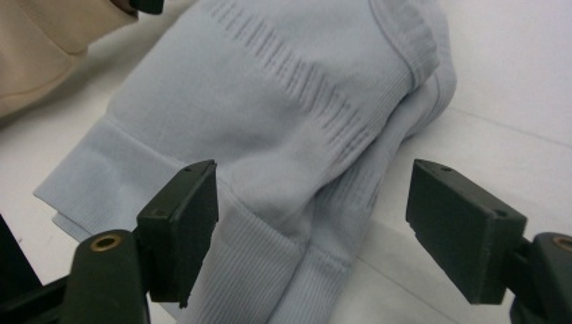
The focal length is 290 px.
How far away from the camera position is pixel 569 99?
0.465ft

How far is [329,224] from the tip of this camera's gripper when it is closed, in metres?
0.024

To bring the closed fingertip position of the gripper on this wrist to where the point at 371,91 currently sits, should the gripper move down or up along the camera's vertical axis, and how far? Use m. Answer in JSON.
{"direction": "up", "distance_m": 0.034}

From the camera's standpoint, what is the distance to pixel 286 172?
0.377 ft

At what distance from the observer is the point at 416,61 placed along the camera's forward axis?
0.114m

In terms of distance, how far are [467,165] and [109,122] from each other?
0.596 feet

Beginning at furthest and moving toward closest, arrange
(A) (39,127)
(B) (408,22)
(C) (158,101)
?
(A) (39,127), (C) (158,101), (B) (408,22)

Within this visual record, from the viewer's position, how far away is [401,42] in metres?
0.115

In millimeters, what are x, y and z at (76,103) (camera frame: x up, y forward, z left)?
(48, 241, 173)

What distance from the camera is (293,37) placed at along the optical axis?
0.417 feet

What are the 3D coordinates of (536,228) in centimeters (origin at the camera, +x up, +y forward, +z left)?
(-2.8, 12.0, -10.3)

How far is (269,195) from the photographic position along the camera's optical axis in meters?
0.110

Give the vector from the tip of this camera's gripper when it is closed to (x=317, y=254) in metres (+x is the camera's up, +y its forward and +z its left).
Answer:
(-0.032, 0.010, -0.005)

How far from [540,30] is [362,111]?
0.136 meters

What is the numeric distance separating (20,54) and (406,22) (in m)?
0.263

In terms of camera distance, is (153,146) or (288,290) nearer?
(288,290)

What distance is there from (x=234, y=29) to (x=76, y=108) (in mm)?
180

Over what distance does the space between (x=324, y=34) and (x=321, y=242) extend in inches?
3.44

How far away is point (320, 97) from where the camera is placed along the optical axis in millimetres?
121

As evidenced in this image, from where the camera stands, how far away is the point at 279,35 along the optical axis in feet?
0.422

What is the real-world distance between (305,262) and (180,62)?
109mm

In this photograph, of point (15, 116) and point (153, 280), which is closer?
point (153, 280)

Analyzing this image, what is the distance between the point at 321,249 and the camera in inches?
4.80

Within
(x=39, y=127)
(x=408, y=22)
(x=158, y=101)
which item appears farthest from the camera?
(x=39, y=127)

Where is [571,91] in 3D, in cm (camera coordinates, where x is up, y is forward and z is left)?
(3.4, 14.3, -14.0)

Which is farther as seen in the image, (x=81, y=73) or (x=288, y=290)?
(x=81, y=73)

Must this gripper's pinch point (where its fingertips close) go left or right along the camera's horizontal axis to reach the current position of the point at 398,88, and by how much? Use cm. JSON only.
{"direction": "right", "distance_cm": 3.6}
